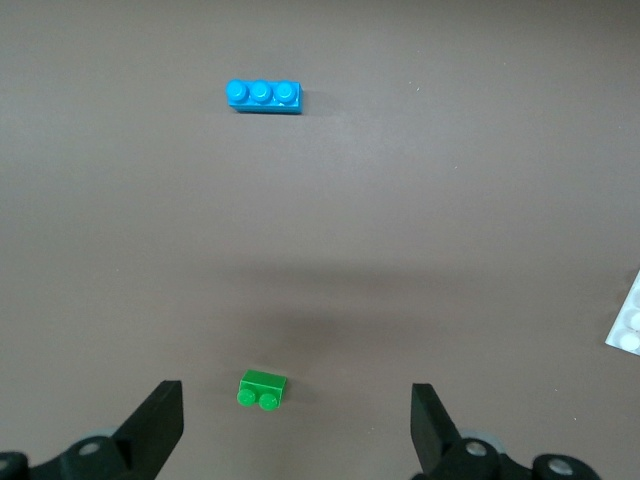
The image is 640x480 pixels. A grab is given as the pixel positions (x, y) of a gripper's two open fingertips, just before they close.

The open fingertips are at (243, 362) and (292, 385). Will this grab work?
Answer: No

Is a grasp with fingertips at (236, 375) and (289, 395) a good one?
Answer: Yes

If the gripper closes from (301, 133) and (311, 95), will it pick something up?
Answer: No

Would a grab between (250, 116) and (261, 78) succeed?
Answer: Yes

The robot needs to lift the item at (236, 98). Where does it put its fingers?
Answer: [[266, 76], [266, 117]]

